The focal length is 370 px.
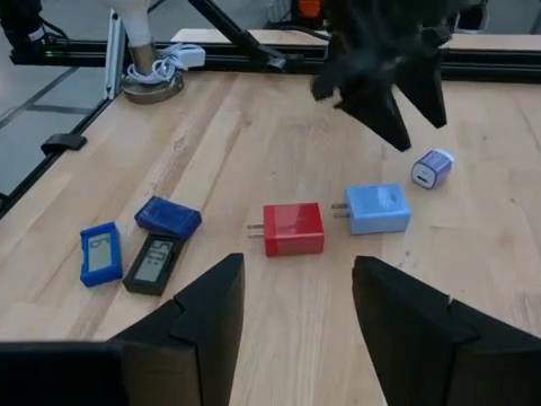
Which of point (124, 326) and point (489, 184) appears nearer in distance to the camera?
point (124, 326)

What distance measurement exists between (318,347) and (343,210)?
0.498 feet

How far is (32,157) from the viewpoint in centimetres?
194.7

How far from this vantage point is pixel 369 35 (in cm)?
32.8

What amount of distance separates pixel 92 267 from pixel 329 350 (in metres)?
0.223

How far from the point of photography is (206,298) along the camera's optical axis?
74 millimetres

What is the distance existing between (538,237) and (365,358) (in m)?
0.213

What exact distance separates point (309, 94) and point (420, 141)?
18.5cm

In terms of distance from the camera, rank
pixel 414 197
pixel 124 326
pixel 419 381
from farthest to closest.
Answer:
pixel 414 197 > pixel 124 326 > pixel 419 381

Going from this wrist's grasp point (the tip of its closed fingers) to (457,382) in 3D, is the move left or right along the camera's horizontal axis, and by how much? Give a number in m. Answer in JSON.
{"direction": "right", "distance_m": 0.022}

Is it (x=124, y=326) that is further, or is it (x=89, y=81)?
(x=89, y=81)

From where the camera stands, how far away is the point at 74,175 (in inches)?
17.87

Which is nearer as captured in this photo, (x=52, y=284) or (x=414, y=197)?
(x=52, y=284)

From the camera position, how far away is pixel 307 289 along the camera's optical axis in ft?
1.060

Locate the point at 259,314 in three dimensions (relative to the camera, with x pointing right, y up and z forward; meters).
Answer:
(-0.009, -0.094, 0.309)

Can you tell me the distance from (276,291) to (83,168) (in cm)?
30.7

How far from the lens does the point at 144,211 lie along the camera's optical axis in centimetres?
37.8

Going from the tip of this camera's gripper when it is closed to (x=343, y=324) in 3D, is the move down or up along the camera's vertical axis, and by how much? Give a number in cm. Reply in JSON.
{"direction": "down", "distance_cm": 8.0}

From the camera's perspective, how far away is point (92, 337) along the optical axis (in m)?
0.300

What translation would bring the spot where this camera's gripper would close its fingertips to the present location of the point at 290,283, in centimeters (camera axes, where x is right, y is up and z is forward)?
(0.9, -5.3, 21.9)

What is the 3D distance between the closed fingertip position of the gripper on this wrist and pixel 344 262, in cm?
24.2

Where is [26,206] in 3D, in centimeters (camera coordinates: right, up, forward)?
(-28.5, -0.5, 41.6)

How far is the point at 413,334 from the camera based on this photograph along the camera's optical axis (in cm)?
7.1

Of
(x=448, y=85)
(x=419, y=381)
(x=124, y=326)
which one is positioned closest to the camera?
(x=419, y=381)

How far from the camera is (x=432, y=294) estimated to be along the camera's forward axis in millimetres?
76

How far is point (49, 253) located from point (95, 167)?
0.136m

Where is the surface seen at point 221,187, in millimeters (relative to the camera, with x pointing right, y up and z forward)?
(-57, 17, 423)
